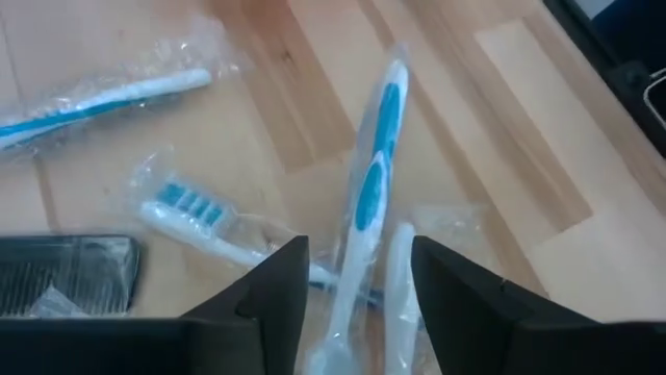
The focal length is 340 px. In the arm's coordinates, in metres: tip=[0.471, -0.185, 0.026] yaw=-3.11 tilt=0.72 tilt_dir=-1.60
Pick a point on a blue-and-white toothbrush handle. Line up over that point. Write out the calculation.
Blue-and-white toothbrush handle: at (349, 314)
Spot straight below the gripper: (360, 258)
Gap right in the picture ≈ -0.004 m
Gap up in the picture ≈ -0.019 m
Picture right, in the arm's axes = (cos(yaw), sin(yaw)) = (cos(-3.11), sin(-3.11)) = (-1.000, -0.032)
Picture up, in the arm's axes = (-sin(yaw), cos(yaw)) = (0.032, -1.000)
Move = gap right × picture right + gap up × picture up = -0.004 × (-1.000, -0.032) + (-0.019) × (0.032, -1.000) = (0.003, 0.019) m
Target = tip + move = (0.471, -0.185) + (0.003, 0.019) = (0.474, -0.166) m
Length of the move = √(0.003² + 0.019²) = 0.019 m
Lined up before the move (within 0.02 m)? 0.019 < 0.02, so yes
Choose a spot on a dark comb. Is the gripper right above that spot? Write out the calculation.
Dark comb: at (62, 273)
Spot straight below the gripper: (360, 258)
Gap right in the picture ≈ -0.113 m
Gap up in the picture ≈ -0.004 m
Picture right, in the arm's axes = (cos(yaw), sin(yaw)) = (cos(-3.11), sin(-3.11)) = (-1.000, -0.032)
Picture up, in the arm's axes = (-sin(yaw), cos(yaw)) = (0.032, -1.000)
Move = gap right × picture right + gap up × picture up = -0.113 × (-1.000, -0.032) + (-0.004) × (0.032, -1.000) = (0.113, 0.008) m
Target = tip + move = (0.471, -0.185) + (0.113, 0.008) = (0.584, -0.177) m
Length of the move = √(0.113² + 0.008²) = 0.113 m
Lined up (within 0.02 m)? 0.113 ≥ 0.02, so no
